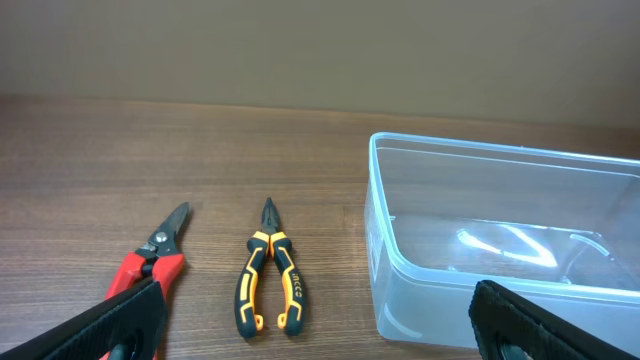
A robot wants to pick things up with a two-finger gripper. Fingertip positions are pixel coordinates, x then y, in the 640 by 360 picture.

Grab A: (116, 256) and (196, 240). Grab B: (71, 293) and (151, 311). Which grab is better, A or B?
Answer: A

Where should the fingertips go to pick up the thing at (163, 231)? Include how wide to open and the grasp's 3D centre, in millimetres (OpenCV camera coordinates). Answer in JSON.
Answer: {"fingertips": [[143, 239], [196, 251]], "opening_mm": 55, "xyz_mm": [-146, 62, 311]}

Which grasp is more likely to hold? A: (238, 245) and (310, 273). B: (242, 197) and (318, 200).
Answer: A

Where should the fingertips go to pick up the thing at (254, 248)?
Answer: [[235, 257], [302, 254]]

